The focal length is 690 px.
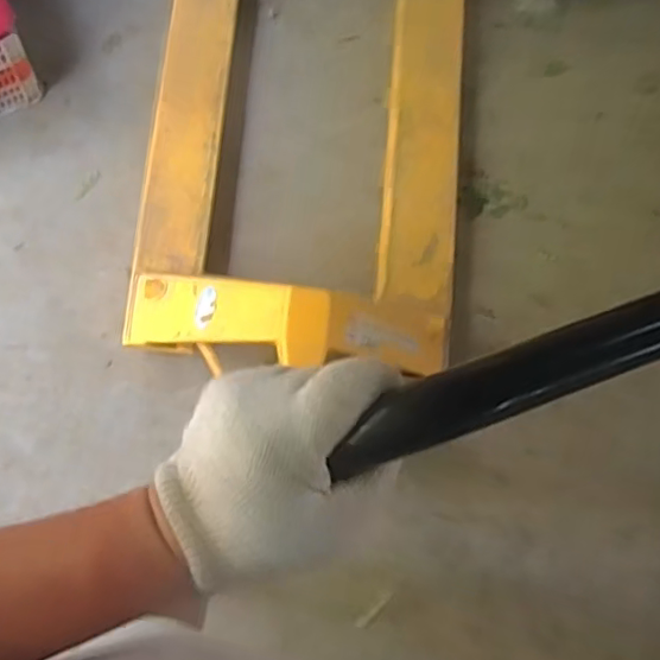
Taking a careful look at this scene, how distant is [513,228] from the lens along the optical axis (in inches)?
67.63

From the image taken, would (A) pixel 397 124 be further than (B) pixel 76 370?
Yes

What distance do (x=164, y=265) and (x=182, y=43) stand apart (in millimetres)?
542

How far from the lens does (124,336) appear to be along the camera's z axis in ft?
4.54

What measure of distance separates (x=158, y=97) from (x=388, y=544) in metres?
1.10

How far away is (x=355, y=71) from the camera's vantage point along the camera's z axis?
5.588 ft

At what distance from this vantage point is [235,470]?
0.31 metres

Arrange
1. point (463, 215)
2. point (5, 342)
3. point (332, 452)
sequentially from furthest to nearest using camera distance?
point (463, 215), point (5, 342), point (332, 452)

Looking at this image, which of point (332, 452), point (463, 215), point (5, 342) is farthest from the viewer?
point (463, 215)

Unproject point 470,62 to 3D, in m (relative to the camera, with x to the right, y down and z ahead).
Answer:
(0.331, -0.666, 1.768)

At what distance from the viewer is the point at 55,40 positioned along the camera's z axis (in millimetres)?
1604

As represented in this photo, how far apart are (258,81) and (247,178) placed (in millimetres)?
302

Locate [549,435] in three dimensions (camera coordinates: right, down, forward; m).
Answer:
(0.447, 0.221, 1.558)

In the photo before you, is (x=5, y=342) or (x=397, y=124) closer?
(x=5, y=342)

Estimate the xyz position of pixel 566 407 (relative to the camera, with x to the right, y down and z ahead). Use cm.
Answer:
(48.6, 16.4, 156.9)

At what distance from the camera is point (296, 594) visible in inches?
55.86

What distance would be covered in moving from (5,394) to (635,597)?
137.7 centimetres

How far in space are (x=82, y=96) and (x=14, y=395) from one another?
735 mm

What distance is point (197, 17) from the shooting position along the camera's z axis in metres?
1.55

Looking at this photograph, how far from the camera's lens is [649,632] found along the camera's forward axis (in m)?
1.53

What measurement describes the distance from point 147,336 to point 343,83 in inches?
32.07

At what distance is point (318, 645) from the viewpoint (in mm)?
1411

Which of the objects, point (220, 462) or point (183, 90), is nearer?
point (220, 462)
